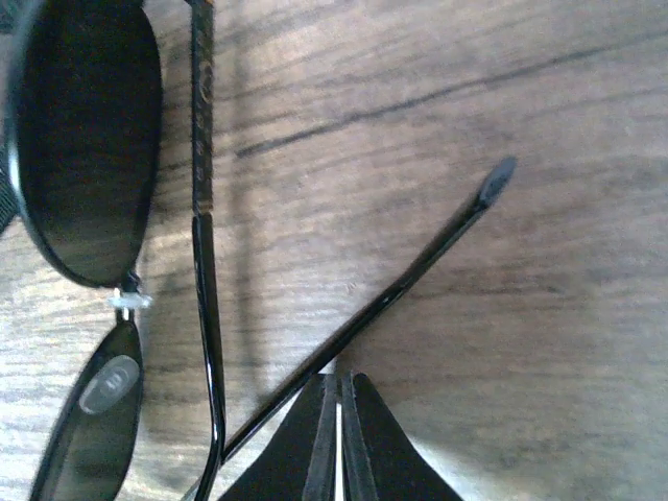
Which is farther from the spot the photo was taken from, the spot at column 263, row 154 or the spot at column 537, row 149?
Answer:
The spot at column 263, row 154.
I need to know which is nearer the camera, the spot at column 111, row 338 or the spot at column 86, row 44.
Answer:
The spot at column 86, row 44.
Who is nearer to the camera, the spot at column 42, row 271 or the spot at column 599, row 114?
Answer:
The spot at column 599, row 114.
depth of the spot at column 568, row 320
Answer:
Around 7.8 centimetres.
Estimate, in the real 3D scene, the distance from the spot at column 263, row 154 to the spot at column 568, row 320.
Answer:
Around 7.4 centimetres.
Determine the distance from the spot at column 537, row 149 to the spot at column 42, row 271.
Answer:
Around 14.9 centimetres.
